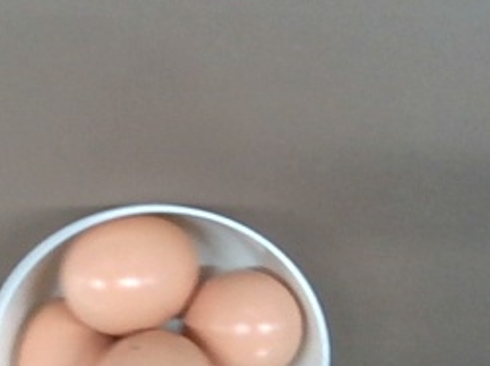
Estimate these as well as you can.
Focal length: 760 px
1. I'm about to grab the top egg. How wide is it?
about 4.7 centimeters
